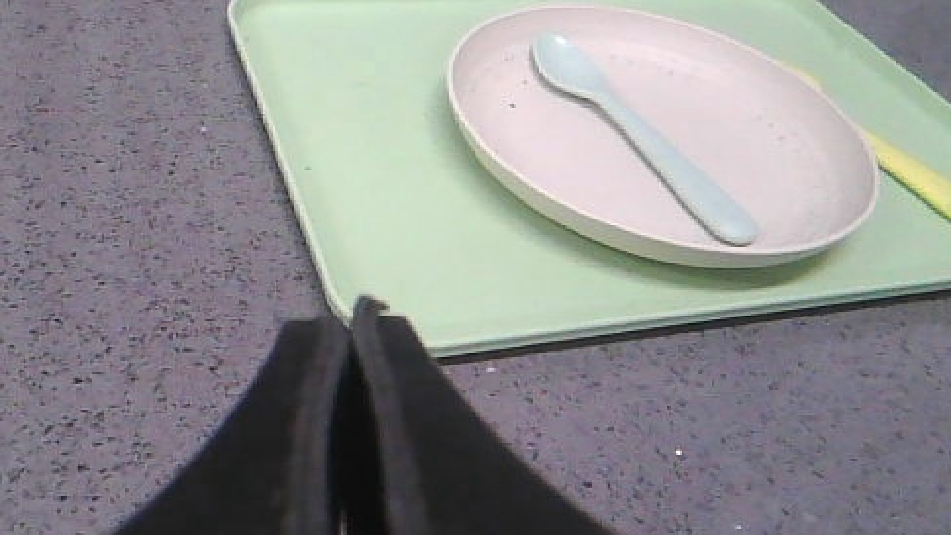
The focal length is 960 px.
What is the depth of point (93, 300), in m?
0.352
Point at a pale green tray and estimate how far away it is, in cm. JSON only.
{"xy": [410, 226], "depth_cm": 40.7}
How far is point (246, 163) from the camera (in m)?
0.427
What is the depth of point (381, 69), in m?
0.501
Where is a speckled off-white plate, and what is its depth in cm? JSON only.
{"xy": [750, 122], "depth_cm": 49.7}
